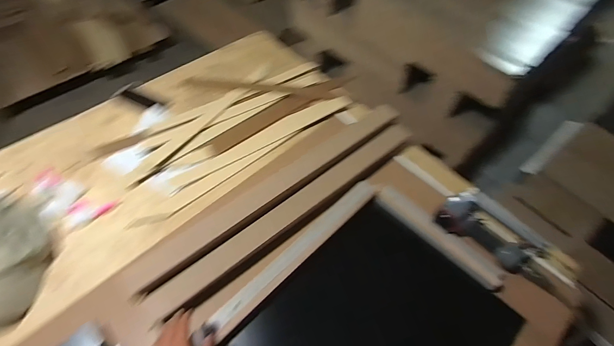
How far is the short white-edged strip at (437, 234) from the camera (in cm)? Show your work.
Endpoints: (379, 190), (502, 286)
Actual size ≈ 36.6 cm
Size in the image = √((502 - 379)² + (286 - 190)²) = 156 px
Focal length ≈ 330 px
Depth = focal length · actual size / size in the image = 330 · 36.6 / 156 = 77.4 cm
